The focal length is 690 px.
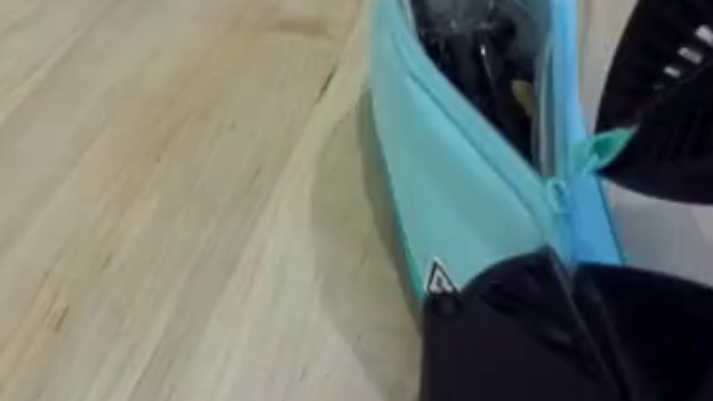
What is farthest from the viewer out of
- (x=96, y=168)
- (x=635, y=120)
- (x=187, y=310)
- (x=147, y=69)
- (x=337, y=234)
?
(x=147, y=69)

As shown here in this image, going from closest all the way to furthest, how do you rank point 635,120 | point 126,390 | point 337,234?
point 635,120, point 126,390, point 337,234

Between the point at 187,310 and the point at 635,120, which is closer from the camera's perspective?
the point at 635,120

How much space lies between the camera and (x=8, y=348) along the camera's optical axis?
0.921 feet

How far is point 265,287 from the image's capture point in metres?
0.30

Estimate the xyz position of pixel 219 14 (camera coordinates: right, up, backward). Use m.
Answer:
(-0.078, 0.107, -0.408)

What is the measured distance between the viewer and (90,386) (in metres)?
0.27

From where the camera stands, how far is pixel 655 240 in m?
0.32

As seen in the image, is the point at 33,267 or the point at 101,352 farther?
the point at 33,267

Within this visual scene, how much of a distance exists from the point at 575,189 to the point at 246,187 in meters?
0.18

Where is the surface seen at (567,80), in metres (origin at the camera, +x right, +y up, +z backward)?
(0.070, 0.040, -0.224)

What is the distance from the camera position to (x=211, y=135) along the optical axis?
351 mm

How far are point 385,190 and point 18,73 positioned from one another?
202mm

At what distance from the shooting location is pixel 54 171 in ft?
1.10

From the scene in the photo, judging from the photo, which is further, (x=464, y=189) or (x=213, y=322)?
(x=213, y=322)

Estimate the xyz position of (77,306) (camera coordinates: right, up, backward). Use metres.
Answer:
(-0.113, -0.043, -0.292)

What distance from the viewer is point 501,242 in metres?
0.21

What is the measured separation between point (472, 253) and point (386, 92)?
64mm

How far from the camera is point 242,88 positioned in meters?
0.37

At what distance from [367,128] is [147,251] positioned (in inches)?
4.83

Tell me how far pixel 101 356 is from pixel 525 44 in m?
0.23

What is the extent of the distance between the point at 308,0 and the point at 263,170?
0.13m

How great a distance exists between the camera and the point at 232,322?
0.29 meters
